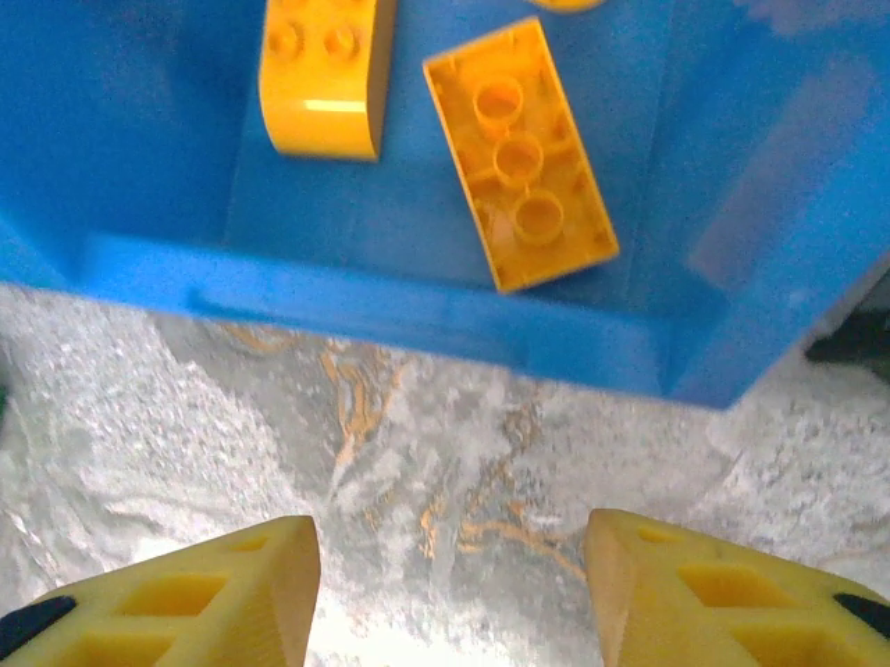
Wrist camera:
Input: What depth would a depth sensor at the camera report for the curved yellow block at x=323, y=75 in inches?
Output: 5.8 inches
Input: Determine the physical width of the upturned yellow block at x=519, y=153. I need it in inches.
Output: 1.2 inches
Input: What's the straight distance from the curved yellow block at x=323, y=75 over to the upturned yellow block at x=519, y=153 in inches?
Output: 2.3 inches
